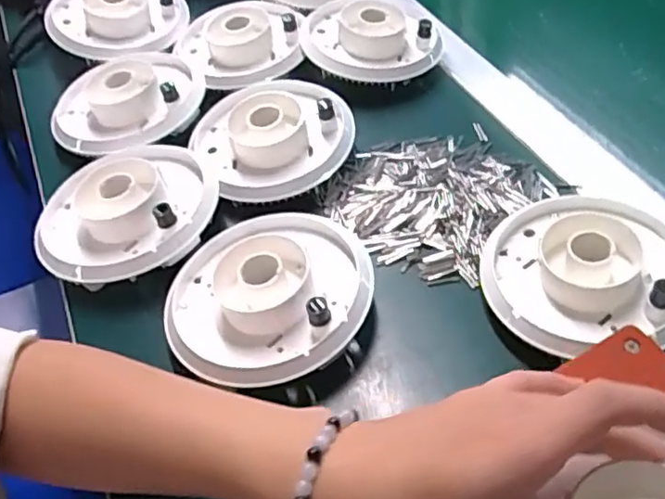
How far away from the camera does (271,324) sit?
1.207 ft

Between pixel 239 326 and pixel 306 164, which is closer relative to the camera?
pixel 239 326

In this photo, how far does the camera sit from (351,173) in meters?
0.467

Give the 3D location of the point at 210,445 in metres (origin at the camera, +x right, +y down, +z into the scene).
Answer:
(-0.047, 0.076, 0.247)

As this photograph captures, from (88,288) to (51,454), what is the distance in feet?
0.480

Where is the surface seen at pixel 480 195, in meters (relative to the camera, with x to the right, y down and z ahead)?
(0.106, -0.039, 0.441)

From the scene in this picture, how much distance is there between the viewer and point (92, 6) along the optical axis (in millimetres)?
596

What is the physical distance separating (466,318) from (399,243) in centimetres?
7.1

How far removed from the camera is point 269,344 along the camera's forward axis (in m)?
0.363

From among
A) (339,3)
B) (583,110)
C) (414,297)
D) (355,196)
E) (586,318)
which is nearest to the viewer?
(586,318)

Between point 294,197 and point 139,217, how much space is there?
103mm

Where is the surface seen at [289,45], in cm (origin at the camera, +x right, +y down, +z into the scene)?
(-3.8, -18.3, 56.4)

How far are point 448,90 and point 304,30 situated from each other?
142mm

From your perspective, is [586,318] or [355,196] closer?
[586,318]

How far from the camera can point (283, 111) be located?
18.46 inches

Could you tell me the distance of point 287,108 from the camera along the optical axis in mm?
475

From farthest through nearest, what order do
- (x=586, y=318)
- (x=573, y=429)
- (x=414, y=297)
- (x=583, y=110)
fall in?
(x=583, y=110), (x=414, y=297), (x=586, y=318), (x=573, y=429)

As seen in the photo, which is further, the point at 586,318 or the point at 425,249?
the point at 425,249

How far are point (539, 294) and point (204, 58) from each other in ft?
1.192

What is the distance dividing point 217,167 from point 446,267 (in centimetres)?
18.9

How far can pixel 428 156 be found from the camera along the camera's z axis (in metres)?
0.474

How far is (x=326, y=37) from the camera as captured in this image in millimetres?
555

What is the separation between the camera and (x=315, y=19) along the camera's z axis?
57.5 centimetres
